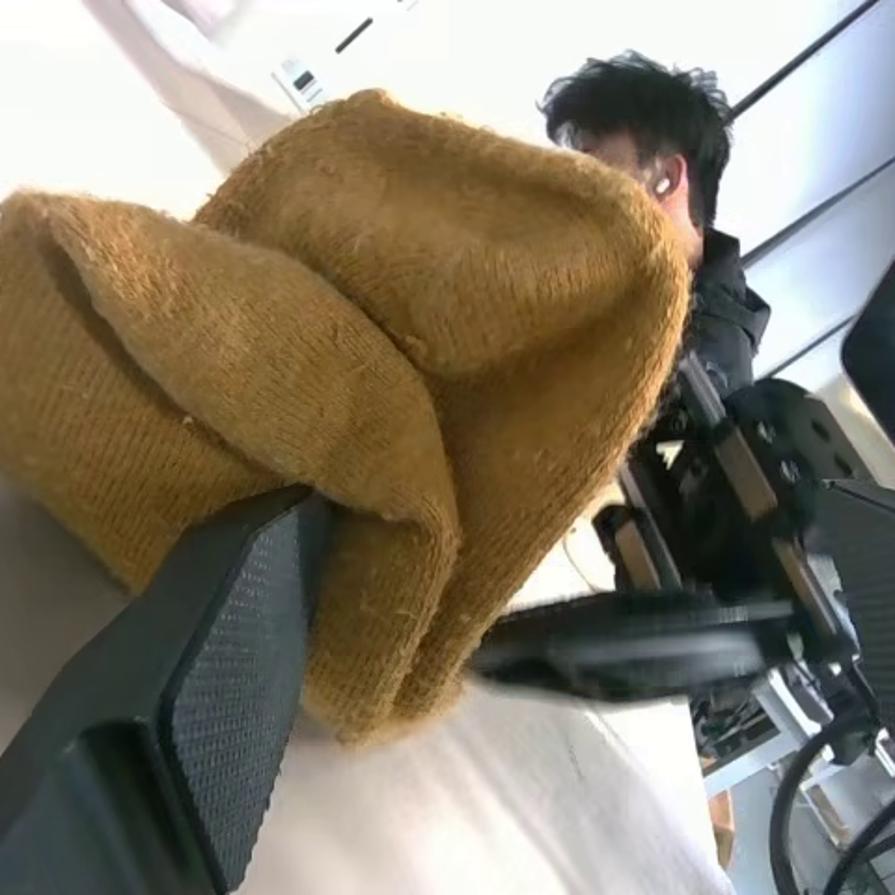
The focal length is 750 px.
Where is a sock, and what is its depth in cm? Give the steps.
Position in the image: (379, 316)
Edge pixels: (123, 202), (574, 519)
Apparent span = sqrt((574 - 123)^2 + (519 - 202)^2) = 551 px
Real span: about 6.5 cm
Depth = focal length * real span / apparent span = 750 * 6.5 / 551 = 8.8 cm
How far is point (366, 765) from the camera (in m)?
0.148
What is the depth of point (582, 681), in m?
0.119
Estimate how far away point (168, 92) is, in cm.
32.8
